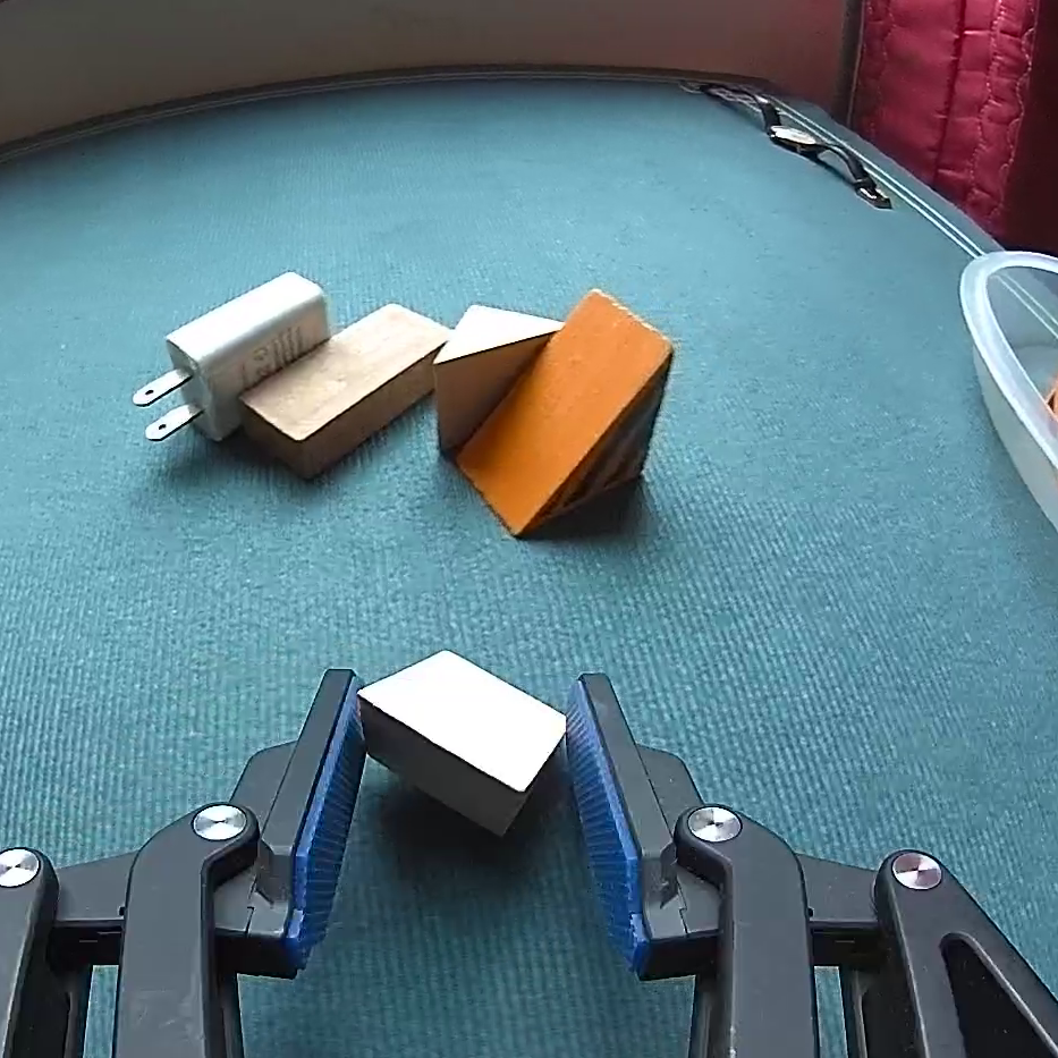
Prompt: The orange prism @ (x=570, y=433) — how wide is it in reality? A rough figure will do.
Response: 38 mm

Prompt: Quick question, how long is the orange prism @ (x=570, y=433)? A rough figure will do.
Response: 58 mm

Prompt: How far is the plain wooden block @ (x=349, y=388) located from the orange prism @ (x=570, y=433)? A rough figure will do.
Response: 60 mm

